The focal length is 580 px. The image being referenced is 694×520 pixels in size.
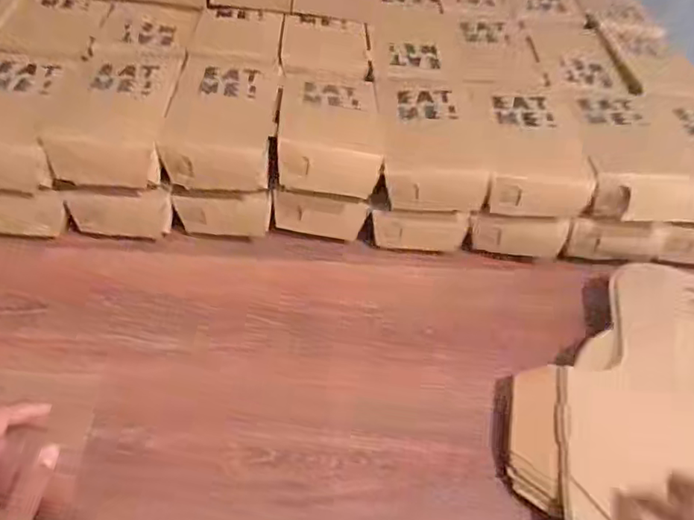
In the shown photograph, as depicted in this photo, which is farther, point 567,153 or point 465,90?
point 465,90

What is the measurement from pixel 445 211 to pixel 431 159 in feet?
0.153

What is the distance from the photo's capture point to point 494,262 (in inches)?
22.48

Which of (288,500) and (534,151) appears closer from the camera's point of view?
(288,500)

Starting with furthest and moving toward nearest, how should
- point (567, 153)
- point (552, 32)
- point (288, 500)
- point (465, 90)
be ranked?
point (552, 32)
point (465, 90)
point (567, 153)
point (288, 500)

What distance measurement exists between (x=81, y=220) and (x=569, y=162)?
43.2cm

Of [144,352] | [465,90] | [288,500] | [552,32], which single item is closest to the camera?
[288,500]

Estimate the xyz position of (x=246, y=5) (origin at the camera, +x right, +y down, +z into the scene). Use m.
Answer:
(-0.112, -0.282, 0.643)

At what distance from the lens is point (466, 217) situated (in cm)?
54.1

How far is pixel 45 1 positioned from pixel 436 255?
1.588 feet

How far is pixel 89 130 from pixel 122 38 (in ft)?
0.486

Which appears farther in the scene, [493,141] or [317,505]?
[493,141]

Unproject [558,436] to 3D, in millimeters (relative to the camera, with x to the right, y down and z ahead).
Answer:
(150, 126, 423)

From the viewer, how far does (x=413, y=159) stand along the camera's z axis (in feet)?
1.664

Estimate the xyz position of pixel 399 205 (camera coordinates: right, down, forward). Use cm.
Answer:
(4.6, -4.7, 51.4)

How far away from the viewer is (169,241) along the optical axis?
0.533 metres

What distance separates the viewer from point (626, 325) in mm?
493

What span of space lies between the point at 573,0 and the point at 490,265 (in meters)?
0.410

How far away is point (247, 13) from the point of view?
63.8 centimetres

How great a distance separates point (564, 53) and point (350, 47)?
24.2 cm

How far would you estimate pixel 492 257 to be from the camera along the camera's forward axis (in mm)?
572

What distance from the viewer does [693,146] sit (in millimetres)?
554

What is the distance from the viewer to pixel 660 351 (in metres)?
0.487
